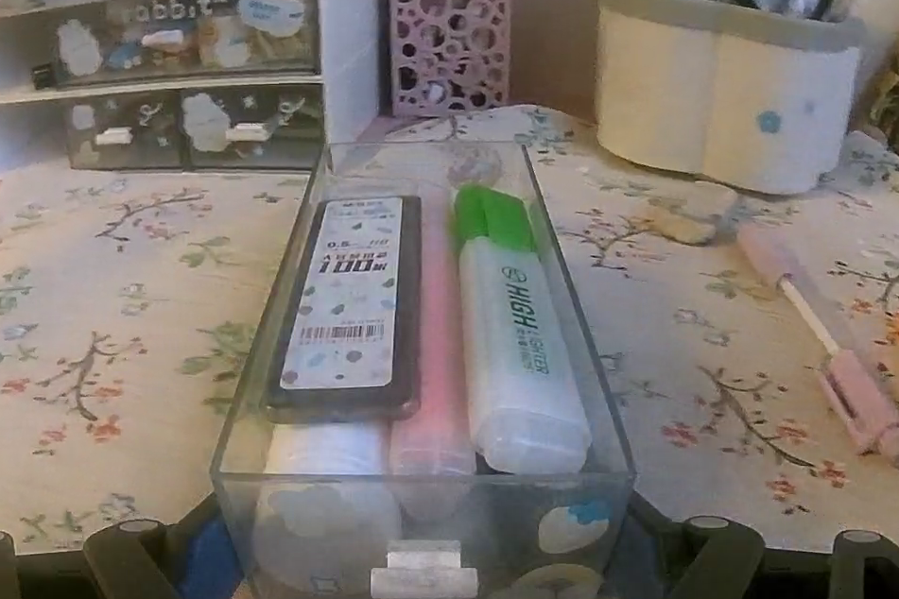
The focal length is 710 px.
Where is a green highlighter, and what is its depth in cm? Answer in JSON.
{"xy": [516, 325], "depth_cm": 14.6}
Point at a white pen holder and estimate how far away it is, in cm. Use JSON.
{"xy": [724, 108], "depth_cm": 28.9}
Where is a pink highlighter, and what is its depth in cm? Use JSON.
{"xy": [436, 353], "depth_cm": 14.8}
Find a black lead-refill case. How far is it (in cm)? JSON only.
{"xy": [351, 306], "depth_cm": 15.6}
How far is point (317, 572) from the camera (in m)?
0.12
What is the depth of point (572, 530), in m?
0.12
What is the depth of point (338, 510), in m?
0.11
